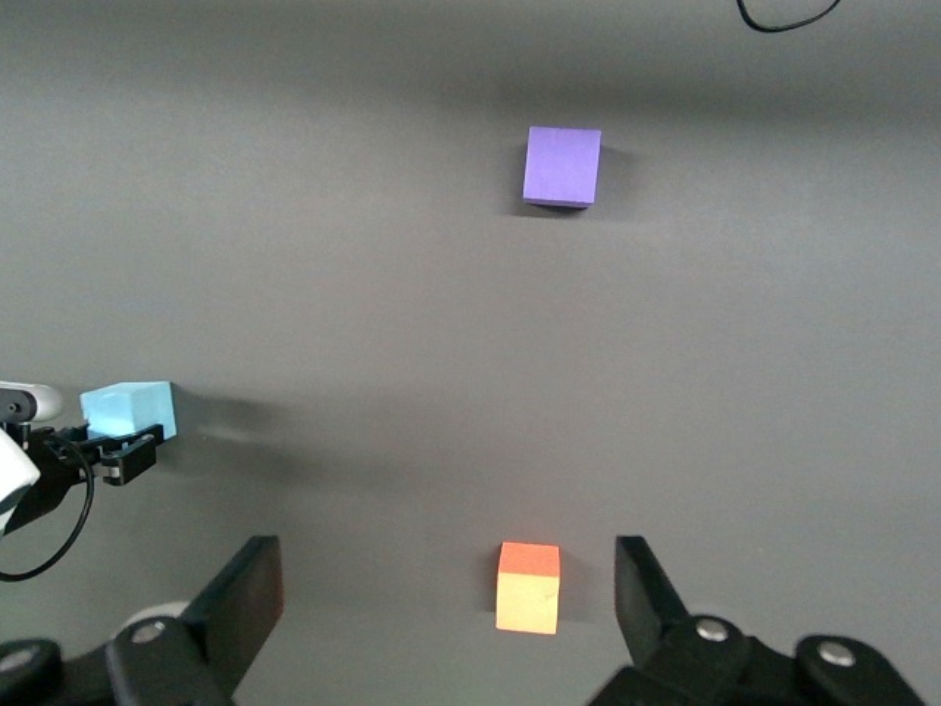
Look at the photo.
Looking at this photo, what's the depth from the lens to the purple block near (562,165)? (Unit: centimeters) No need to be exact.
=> 49 centimeters.
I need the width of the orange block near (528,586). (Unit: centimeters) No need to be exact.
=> Maybe 6 centimeters.
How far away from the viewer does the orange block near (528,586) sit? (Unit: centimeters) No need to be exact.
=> It's roughly 56 centimeters from the lens.
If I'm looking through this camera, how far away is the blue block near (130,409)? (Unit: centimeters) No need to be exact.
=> Estimated at 57 centimeters.
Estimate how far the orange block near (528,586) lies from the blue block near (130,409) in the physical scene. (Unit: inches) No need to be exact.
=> The distance is about 17 inches.
